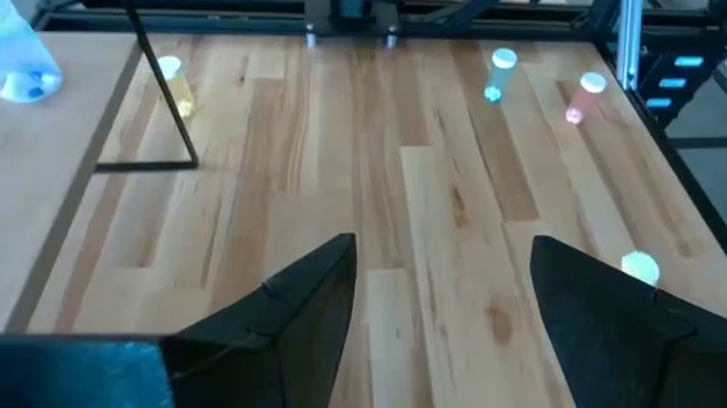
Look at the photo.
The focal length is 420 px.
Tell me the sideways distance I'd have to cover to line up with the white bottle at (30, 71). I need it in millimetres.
237 millimetres to the left
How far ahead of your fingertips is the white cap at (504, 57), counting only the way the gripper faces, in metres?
approx. 0.403 metres
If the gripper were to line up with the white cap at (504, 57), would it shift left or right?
right
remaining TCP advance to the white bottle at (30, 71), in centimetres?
approx. 15.3 centimetres
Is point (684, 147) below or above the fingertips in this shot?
above
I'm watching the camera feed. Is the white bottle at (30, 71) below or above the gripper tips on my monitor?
above
